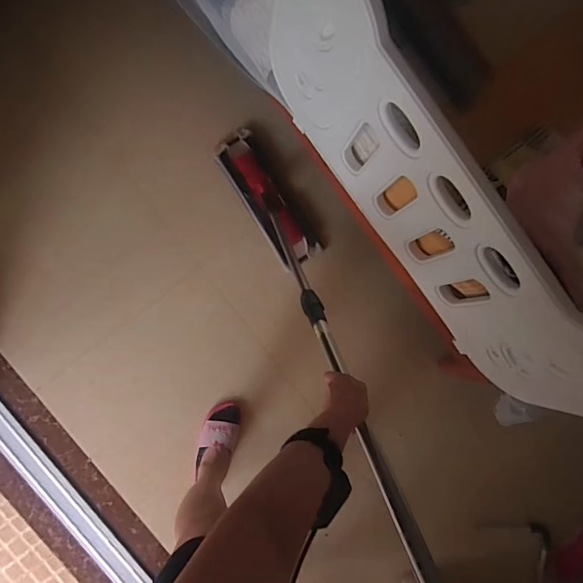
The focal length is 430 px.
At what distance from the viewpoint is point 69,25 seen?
1358 millimetres

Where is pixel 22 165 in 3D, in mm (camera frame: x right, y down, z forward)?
(-751, -345, 1223)

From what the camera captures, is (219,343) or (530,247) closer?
(530,247)

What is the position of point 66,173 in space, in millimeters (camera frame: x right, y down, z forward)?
(-642, -330, 1249)

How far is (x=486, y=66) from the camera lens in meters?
0.802

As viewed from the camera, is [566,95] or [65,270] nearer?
[566,95]

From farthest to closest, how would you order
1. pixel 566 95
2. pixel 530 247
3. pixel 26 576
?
pixel 26 576
pixel 566 95
pixel 530 247

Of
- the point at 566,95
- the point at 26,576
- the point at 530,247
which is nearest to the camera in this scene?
the point at 530,247

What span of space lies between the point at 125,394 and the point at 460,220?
1050mm

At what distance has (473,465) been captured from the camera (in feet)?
4.510

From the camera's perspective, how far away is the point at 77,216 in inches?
49.37

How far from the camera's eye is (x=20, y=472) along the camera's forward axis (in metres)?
1.168

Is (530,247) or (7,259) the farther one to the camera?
(7,259)

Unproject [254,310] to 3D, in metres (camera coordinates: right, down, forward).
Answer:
(-0.114, 0.065, 1.311)

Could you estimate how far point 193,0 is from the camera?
109.9cm

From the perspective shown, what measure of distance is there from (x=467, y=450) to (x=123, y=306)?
118.3 cm

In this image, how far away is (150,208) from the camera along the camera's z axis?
1306mm

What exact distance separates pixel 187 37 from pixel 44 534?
1.538 meters

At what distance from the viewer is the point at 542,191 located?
68.1 cm

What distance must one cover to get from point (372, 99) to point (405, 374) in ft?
2.846

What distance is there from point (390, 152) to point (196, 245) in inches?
28.99

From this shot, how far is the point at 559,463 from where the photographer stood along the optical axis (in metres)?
1.434

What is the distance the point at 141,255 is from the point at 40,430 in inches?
22.92
